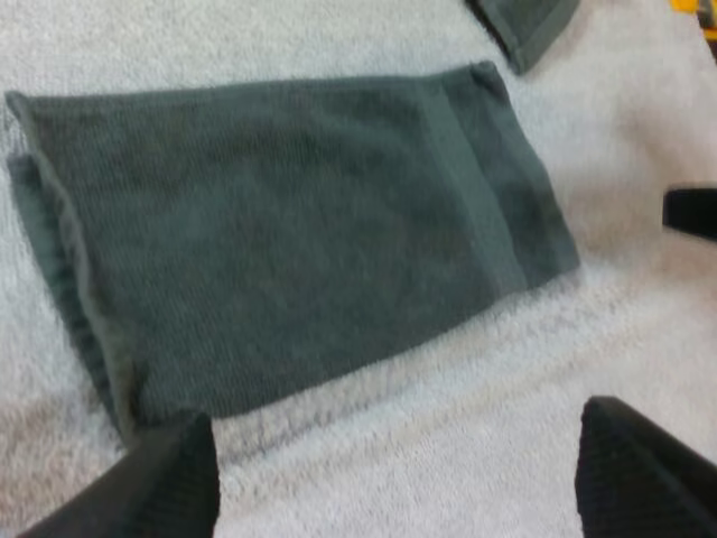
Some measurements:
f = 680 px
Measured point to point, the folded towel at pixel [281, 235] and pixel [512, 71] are 21.7 centimeters apart.
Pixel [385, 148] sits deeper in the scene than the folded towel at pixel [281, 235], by 4.9 centimeters.
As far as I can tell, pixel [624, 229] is 46.9 centimeters from the camera.
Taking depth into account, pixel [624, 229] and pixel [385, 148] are 19.3 centimeters apart.
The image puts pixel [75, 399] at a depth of 26.0 centimeters.
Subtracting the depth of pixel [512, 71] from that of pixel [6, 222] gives -18.7 centimeters.
